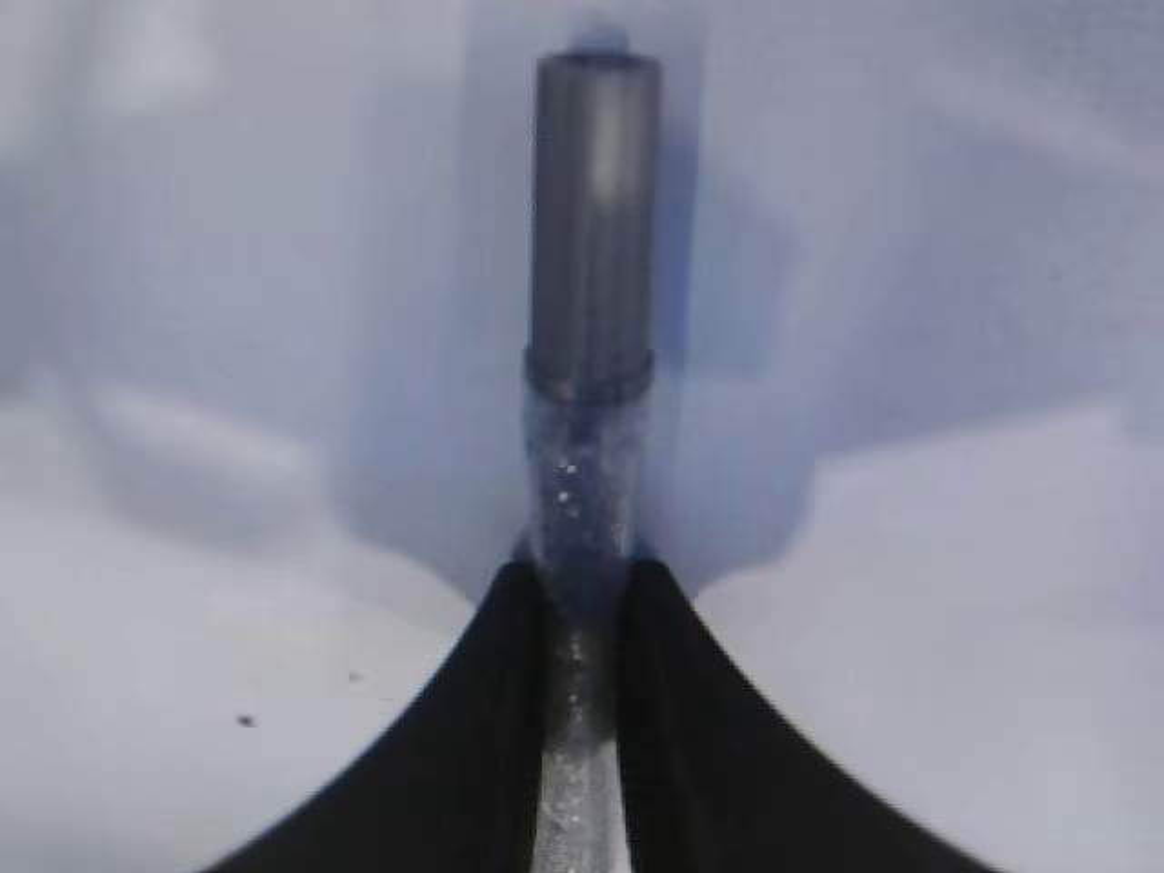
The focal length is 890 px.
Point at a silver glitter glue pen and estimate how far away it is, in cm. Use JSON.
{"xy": [588, 359], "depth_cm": 9.8}
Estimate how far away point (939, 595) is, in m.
0.12
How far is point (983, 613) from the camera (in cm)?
11.9
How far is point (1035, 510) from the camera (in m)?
0.11
